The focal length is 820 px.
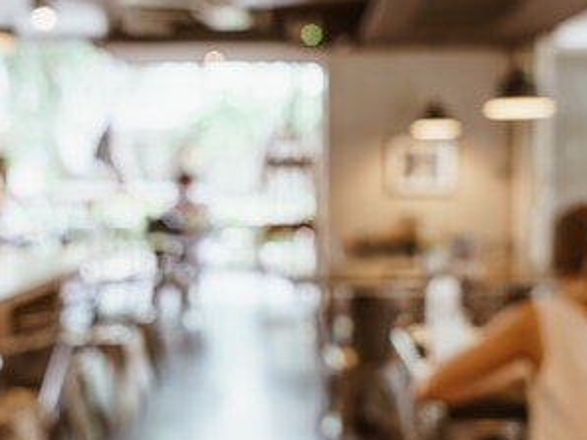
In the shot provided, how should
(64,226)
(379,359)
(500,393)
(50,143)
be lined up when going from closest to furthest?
(500,393), (379,359), (64,226), (50,143)

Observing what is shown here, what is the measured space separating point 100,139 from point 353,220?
180 inches

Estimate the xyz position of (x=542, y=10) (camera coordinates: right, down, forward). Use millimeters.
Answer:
(1903, -1598, 6244)

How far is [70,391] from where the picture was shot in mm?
3978

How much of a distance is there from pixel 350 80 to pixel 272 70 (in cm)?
158

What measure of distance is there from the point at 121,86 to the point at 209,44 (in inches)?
179

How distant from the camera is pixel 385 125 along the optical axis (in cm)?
830

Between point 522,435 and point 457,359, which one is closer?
point 457,359

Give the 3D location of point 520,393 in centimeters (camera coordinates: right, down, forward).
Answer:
(67, 51, 240)

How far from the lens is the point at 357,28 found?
804 centimetres

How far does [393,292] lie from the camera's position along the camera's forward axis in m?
4.03

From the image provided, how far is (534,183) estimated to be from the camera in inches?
307

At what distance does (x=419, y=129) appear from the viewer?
6.45 metres

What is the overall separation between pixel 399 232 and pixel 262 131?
5.46m

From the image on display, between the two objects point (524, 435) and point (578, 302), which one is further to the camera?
point (524, 435)

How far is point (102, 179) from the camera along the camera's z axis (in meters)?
12.1

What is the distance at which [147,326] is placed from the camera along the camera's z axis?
19.1ft

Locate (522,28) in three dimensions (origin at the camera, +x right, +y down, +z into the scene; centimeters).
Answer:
(199, -166, 710)

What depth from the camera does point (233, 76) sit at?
11.6m

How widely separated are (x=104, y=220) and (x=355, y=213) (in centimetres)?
453

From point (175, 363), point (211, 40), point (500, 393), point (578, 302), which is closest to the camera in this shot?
point (578, 302)

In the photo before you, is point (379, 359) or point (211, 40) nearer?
point (379, 359)

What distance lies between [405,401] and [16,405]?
148 cm
